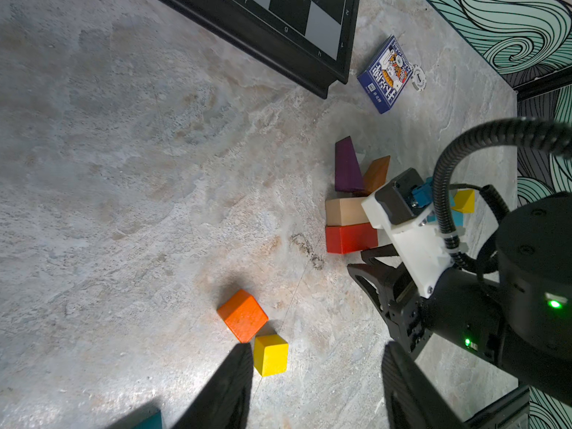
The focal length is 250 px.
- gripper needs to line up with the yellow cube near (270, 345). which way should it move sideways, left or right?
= left
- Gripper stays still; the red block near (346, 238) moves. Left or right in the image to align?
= left
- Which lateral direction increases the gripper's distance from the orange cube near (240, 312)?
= right
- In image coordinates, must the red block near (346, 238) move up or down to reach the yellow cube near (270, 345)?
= down
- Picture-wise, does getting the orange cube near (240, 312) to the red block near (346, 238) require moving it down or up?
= up
